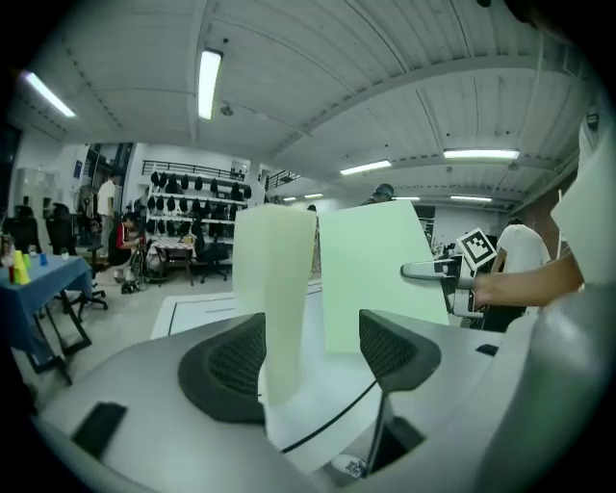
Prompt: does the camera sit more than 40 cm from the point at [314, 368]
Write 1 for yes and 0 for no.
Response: 0

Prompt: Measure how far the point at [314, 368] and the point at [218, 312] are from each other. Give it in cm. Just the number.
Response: 34.1

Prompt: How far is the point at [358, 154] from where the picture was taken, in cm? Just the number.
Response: 299.0

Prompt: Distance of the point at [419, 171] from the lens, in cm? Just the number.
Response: 305.8

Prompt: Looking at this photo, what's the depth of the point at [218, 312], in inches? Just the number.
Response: 15.8

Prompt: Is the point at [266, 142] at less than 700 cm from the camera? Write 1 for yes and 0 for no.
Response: 1

